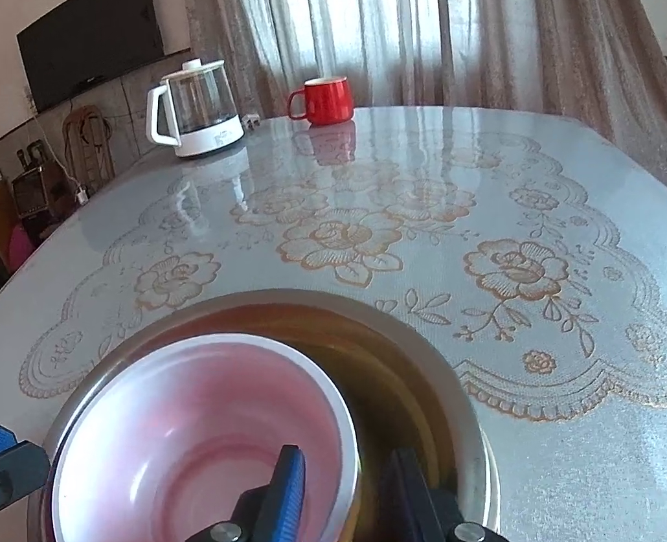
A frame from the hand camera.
The real-world distance between the surface at <325, 282> and the surface at <311, 20> is approximately 170.9 cm.
Seen from the camera, of the surface at <605, 287> and the surface at <427, 173> the further one is the surface at <427, 173>.
Looking through the camera, the surface at <176, 254> is about 38.7 cm away.
As for the surface at <594, 142> and the surface at <599, 191>, the farther away is the surface at <594, 142>.
In this image, the depth of the surface at <325, 282> is roughly 31.1 cm.
The surface at <311, 20> sits 155.6 cm from the camera.
